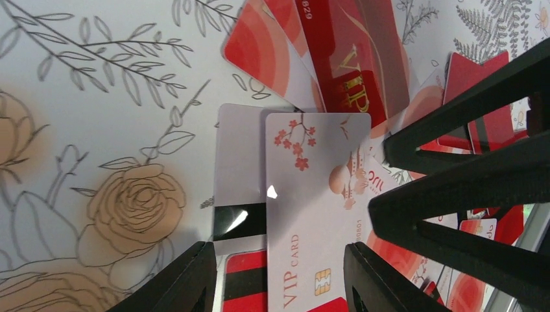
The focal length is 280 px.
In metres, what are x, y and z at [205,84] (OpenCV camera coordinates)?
(-0.023, -0.023, 0.092)

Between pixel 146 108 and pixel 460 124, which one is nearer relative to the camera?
pixel 146 108

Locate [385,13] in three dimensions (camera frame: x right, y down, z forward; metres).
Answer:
(0.051, -0.065, 0.129)

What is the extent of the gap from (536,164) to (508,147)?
0.034 ft

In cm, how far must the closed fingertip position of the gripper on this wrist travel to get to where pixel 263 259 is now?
1.9

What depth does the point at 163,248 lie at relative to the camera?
0.091 meters

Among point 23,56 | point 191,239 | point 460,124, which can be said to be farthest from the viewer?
point 460,124

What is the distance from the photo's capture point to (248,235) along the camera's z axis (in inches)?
4.19

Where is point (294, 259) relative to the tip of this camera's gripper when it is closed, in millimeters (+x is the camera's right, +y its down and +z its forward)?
(6, 9, 23)

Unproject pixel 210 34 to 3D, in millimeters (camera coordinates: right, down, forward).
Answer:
(-21, -39, 90)

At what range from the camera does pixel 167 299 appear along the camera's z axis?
0.199ft

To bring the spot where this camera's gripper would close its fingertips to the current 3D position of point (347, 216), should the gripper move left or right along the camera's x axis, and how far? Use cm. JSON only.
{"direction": "right", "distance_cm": 3.1}

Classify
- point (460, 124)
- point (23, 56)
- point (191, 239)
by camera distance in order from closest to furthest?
point (23, 56), point (191, 239), point (460, 124)

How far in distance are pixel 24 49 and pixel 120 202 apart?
1.78 inches

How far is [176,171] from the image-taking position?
90 mm

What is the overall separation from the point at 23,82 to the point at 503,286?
0.468 ft

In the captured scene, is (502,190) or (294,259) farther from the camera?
(294,259)

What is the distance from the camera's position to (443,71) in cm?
16.0

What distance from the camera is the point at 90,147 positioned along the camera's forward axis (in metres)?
0.077

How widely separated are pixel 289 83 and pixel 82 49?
0.215ft

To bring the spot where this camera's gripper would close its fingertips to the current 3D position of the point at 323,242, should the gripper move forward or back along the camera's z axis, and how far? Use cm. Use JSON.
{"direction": "forward", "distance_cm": 3.1}

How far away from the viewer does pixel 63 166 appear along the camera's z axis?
0.075 m

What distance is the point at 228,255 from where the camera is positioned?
10.3 cm

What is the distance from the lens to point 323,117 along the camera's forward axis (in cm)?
11.7

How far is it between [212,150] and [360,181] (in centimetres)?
7.4
